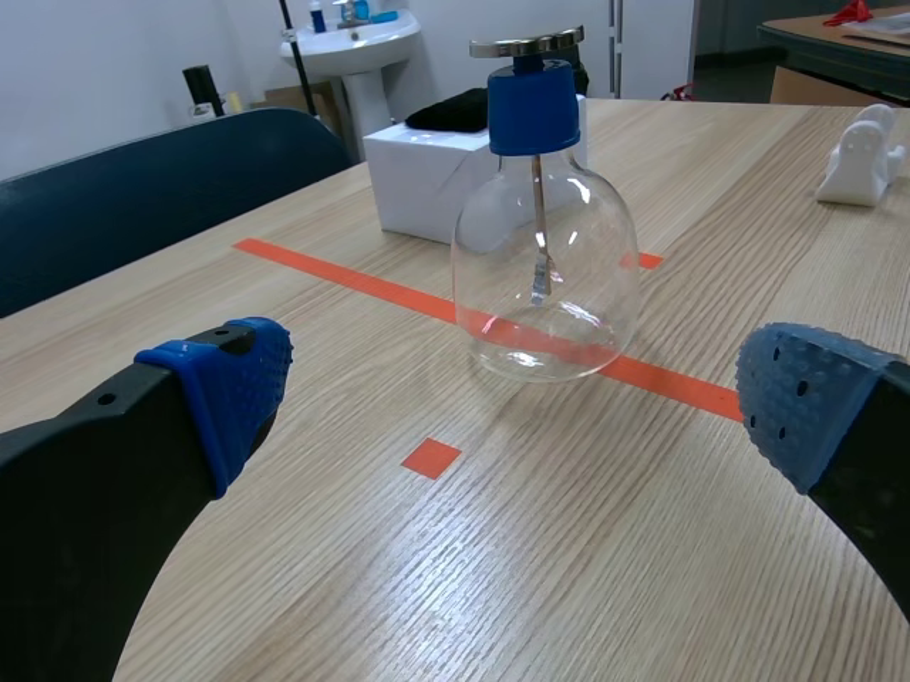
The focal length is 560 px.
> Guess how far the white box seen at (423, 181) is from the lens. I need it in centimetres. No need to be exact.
It's roughly 41 cm from the lens.
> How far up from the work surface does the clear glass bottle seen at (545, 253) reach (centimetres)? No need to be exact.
Its top is 14 cm up.
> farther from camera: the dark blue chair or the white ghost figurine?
Farther: the dark blue chair
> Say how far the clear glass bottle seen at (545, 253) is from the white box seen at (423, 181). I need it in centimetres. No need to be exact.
roughly 21 cm
